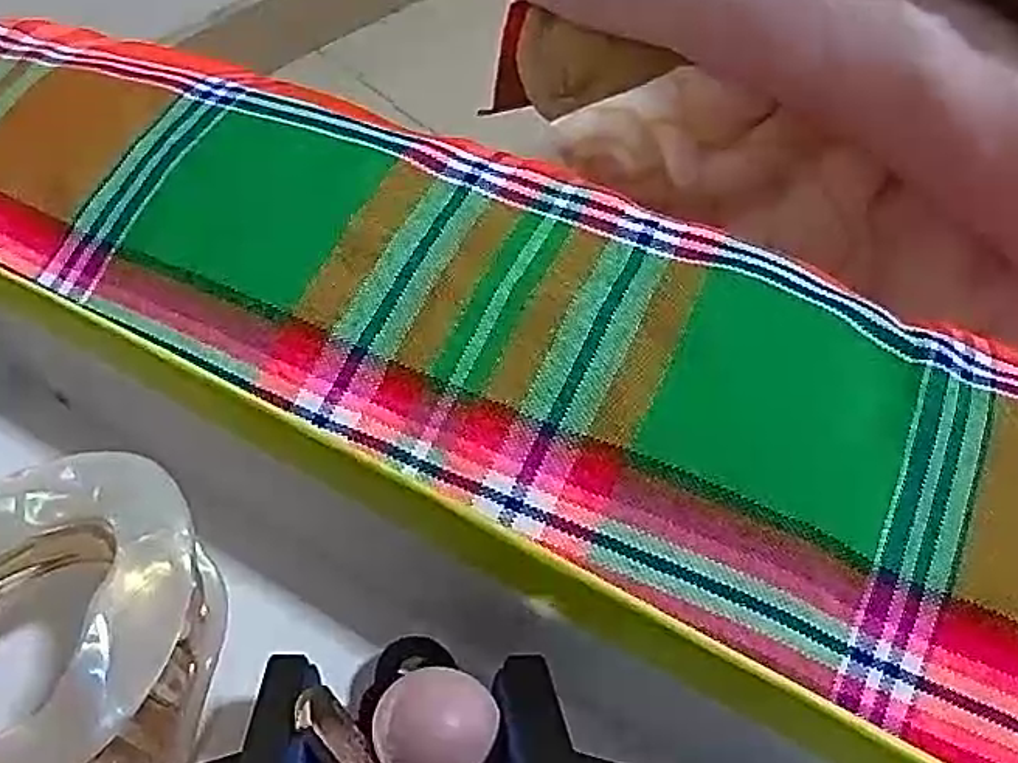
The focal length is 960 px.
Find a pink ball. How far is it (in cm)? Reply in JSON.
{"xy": [435, 726], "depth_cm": 10.5}
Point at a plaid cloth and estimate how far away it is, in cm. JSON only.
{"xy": [917, 523], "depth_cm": 13.9}
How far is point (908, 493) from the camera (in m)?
0.14
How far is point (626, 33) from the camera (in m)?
0.33
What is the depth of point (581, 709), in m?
0.12
